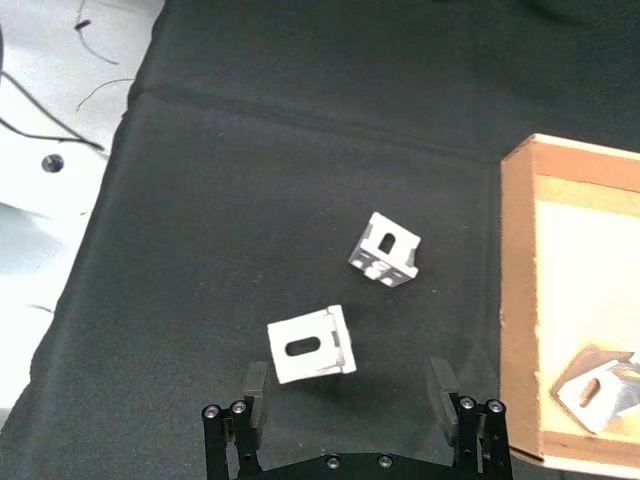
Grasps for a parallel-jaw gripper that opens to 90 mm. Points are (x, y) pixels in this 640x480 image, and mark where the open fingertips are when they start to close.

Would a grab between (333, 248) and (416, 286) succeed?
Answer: Yes

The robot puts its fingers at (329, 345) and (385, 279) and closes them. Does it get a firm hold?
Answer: No

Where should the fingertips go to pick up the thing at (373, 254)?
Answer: [[356, 304], [389, 237]]

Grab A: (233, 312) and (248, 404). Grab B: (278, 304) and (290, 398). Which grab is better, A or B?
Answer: B

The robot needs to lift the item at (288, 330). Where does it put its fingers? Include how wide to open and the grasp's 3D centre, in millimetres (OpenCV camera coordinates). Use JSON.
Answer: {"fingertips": [[311, 288], [312, 405]], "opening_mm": 68, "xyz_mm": [-4, 62, 234]}

